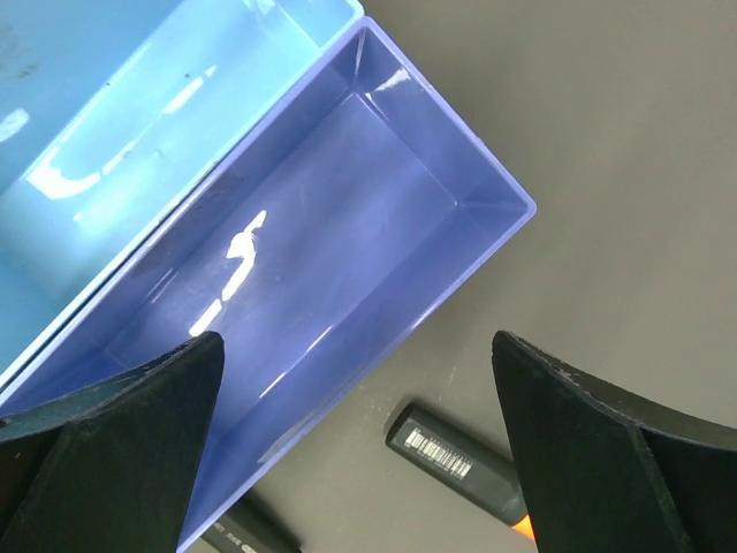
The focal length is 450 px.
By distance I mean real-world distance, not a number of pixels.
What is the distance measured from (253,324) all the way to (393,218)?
3.10 inches

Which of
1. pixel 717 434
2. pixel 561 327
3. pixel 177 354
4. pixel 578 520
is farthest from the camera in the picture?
pixel 561 327

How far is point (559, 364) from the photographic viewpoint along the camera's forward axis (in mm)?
112

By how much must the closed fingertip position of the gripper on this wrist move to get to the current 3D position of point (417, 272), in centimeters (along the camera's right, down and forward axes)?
(2.4, -2.3, 3.5)

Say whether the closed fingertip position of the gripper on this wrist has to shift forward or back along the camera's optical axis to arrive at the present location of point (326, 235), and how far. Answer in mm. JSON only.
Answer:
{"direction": "forward", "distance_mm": 51}

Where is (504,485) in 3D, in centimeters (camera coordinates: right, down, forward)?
(6.3, 9.5, 20.7)

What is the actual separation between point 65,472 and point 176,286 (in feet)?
0.451

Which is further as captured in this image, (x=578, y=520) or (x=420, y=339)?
(x=420, y=339)

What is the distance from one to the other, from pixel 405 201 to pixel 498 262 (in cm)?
5.1

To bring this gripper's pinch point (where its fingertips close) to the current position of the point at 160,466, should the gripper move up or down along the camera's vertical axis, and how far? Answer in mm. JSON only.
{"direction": "down", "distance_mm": 23}

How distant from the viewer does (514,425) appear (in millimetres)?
128

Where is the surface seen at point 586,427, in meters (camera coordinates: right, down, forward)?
(0.043, 0.029, 0.087)

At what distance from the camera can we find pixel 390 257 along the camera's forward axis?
0.664 feet

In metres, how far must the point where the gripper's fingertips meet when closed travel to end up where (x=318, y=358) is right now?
0.058

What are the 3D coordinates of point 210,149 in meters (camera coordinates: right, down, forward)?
(-0.068, -0.056, 0.193)

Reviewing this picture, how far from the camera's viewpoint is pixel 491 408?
21.8 centimetres

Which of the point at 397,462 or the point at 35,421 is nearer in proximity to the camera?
the point at 35,421

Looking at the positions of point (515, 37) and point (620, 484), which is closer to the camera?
point (620, 484)

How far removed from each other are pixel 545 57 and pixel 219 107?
0.468 feet

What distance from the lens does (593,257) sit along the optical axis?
0.686ft

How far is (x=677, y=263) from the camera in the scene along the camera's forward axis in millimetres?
211

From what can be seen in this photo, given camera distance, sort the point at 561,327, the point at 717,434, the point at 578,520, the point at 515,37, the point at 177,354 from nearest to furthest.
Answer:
the point at 717,434, the point at 578,520, the point at 177,354, the point at 515,37, the point at 561,327

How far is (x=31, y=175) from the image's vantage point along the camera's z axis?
0.628 feet

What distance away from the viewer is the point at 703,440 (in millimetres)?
66

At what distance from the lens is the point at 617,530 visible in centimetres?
7.7

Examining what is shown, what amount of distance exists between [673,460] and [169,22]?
0.220 metres

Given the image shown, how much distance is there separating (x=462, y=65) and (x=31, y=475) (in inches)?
7.83
